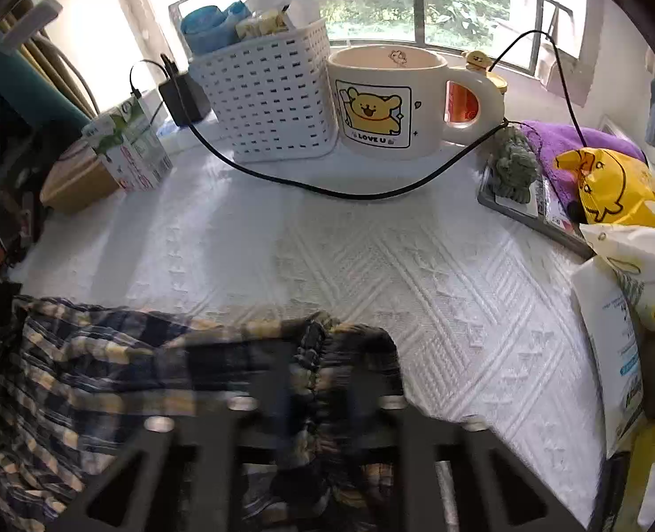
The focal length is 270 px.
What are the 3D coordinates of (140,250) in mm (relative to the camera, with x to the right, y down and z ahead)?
(-165, -16, 200)

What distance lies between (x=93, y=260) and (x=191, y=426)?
257 millimetres

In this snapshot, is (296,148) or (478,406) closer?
(478,406)

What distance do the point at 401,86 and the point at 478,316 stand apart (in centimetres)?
15.1

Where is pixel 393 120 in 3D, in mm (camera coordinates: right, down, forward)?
(48, -105, 172)

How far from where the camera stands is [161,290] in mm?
173

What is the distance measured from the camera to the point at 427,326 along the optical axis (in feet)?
0.432

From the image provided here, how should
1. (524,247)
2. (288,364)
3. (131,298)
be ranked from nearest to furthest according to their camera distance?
(288,364) < (524,247) < (131,298)

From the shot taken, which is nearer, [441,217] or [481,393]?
[481,393]

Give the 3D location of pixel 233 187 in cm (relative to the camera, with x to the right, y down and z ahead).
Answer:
(-8.0, -6.8, 21.8)

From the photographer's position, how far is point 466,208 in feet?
0.552

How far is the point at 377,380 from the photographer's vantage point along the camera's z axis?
87 mm

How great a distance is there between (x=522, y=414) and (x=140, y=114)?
38.4 cm

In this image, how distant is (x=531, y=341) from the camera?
0.377 ft

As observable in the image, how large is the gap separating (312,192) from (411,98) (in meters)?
0.101

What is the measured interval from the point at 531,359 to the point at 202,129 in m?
0.358

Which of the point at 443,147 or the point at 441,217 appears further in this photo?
the point at 443,147

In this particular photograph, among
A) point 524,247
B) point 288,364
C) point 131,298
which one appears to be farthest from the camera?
point 131,298

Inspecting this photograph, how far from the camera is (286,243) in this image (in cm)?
17.6

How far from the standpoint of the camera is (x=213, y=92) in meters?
0.169

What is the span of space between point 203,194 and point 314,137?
0.109 metres

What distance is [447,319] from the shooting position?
13.2cm

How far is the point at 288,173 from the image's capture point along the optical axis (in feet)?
0.692
